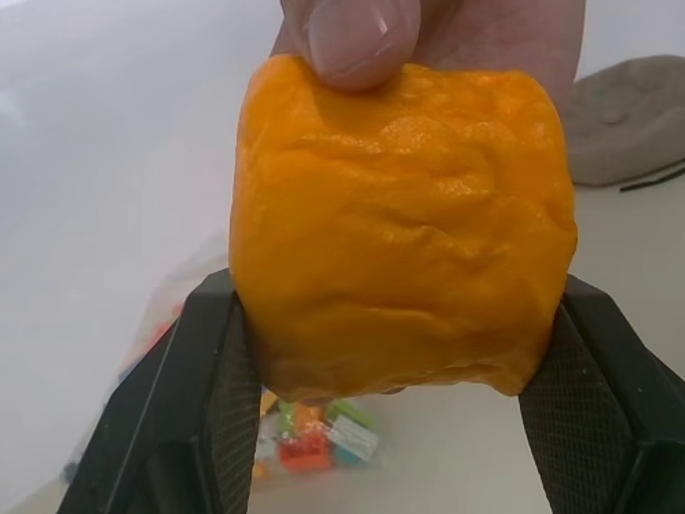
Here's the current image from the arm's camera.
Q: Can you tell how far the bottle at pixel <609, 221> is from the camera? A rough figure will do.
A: I can't tell, because I don't see any bottle.
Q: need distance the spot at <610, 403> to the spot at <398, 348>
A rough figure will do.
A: 28 millimeters.
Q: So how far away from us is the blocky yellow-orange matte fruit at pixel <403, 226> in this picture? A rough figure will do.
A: 75 millimeters.
